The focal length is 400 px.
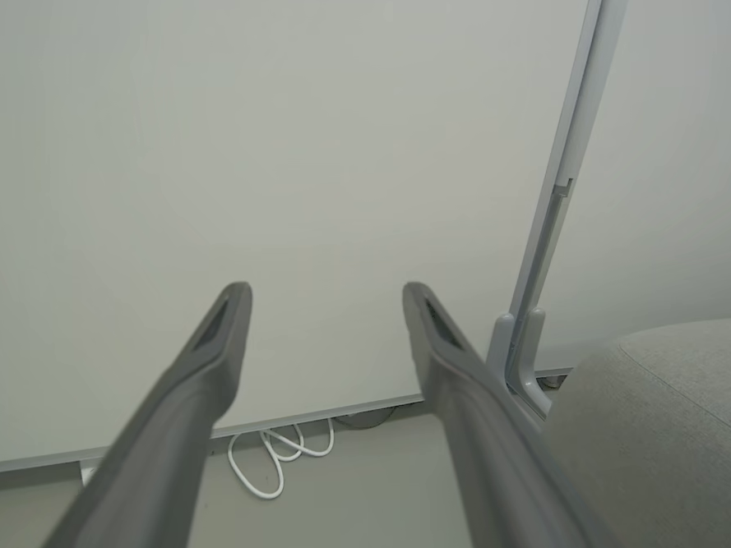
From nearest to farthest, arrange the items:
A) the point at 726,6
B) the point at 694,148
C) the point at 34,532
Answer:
1. the point at 34,532
2. the point at 726,6
3. the point at 694,148

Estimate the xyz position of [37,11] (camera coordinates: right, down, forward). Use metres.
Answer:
(-0.338, -0.272, 0.371)

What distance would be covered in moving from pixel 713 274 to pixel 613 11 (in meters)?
0.732

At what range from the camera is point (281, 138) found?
512 millimetres

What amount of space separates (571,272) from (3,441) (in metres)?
1.007

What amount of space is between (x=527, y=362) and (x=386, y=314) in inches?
14.57

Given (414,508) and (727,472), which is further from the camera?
(414,508)

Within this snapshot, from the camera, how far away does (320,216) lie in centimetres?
57.4

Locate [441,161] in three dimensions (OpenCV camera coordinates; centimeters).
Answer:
(11.3, -17.0, 60.9)

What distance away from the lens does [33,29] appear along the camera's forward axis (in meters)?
0.376

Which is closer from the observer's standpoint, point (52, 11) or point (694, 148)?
point (52, 11)

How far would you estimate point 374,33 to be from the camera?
1.648 feet

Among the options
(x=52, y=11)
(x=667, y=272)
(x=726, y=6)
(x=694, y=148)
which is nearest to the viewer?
(x=52, y=11)

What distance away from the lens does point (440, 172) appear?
2.021 feet

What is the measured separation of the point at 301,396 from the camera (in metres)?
0.694

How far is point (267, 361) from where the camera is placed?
641 mm

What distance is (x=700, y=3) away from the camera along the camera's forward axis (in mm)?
661

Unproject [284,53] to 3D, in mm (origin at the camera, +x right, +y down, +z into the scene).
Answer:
(-98, -269, 474)

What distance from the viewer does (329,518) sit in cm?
62.6

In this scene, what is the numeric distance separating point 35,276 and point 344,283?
41.4 cm

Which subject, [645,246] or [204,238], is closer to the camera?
[204,238]

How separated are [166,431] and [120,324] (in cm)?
55.8

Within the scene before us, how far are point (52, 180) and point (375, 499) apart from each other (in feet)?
2.153
